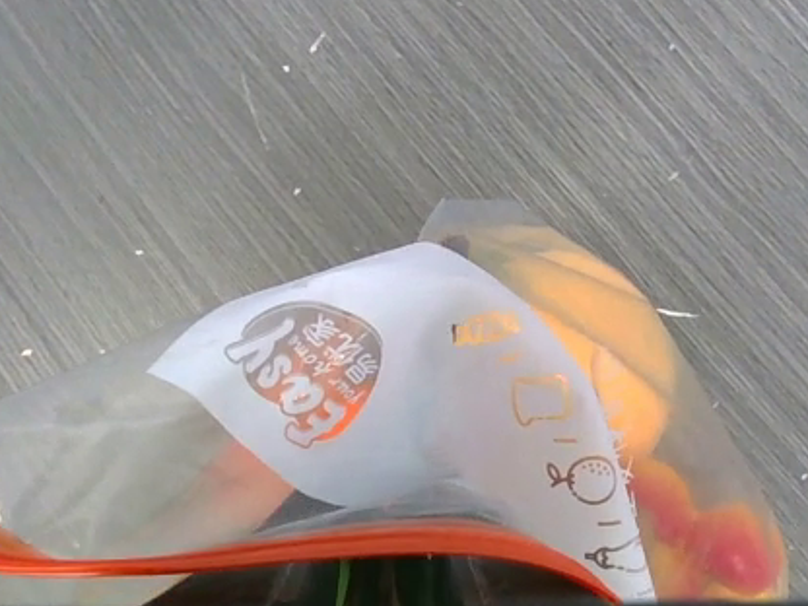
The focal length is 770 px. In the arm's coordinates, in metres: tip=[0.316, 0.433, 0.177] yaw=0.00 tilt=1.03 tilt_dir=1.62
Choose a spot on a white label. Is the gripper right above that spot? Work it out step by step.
White label: at (387, 377)
Spot straight below the gripper: (384, 488)
Offset right in the image ≈ 0.004 m
Offset up in the image ≈ 0.016 m
Image right, in the arm's axes = (cos(yaw), sin(yaw)) = (cos(0.00), sin(0.00)) = (1.000, 0.000)
Image up, in the arm's axes = (-sin(yaw), cos(yaw)) = (0.000, 1.000)
Move = offset right × image right + offset up × image up = 0.004 × (1.000, 0.000) + 0.016 × (0.000, 1.000) = (0.004, 0.016) m
New position = tip + move = (0.316, 0.433) + (0.004, 0.016) = (0.320, 0.449) m
Length of the move = √(0.004² + 0.016²) = 0.016 m
Lined up (within 0.02 m)? 0.016 < 0.02, so yes
